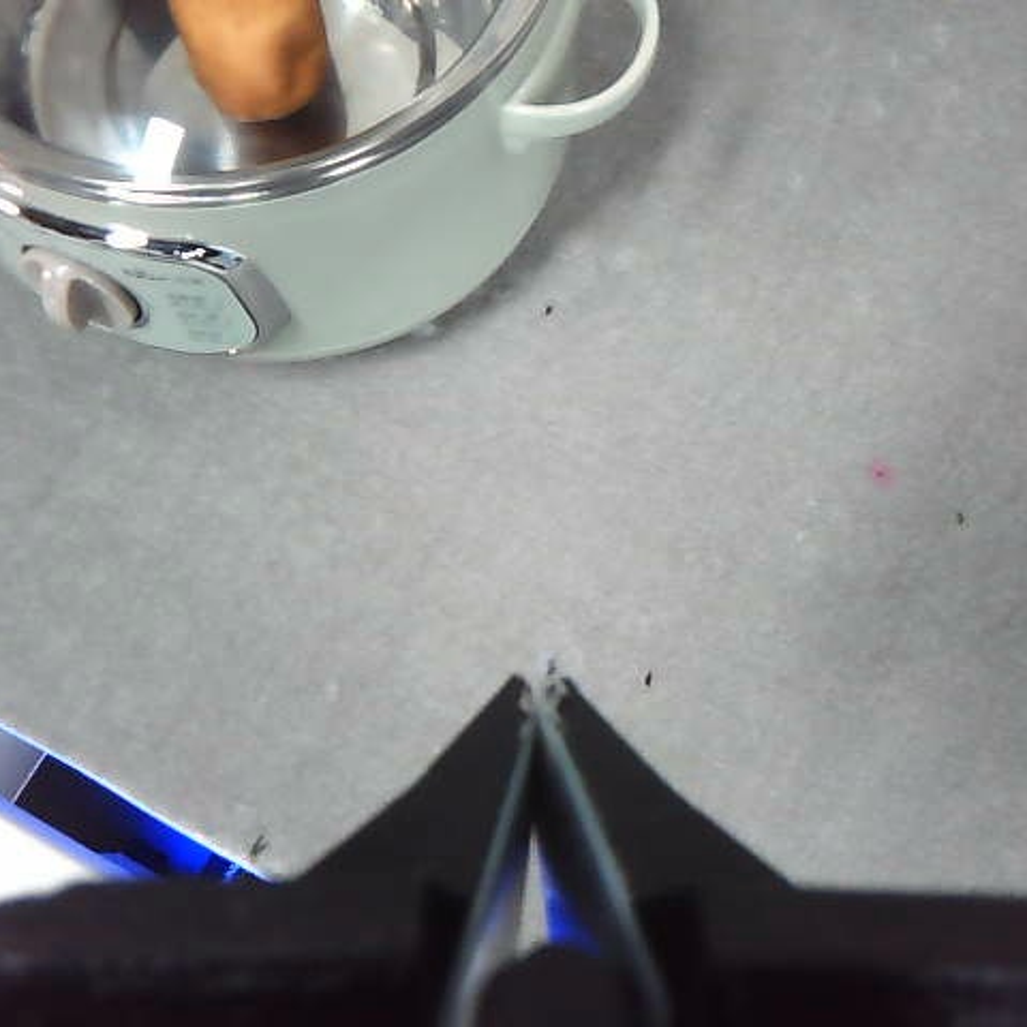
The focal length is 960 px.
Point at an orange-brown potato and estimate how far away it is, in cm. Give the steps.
Location: (257, 52)
Endpoints: (191, 60), (328, 60)
Apparent size = 328 - 191 = 137 px
Actual size ≈ 4.9 cm
Depth = focal length * actual size / apparent size = 960 * 4.9 / 137 = 34.3 cm
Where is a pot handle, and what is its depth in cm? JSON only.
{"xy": [527, 123], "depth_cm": 31.4}
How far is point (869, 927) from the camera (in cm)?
5.6
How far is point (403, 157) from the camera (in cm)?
29.6
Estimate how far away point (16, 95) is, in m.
0.382
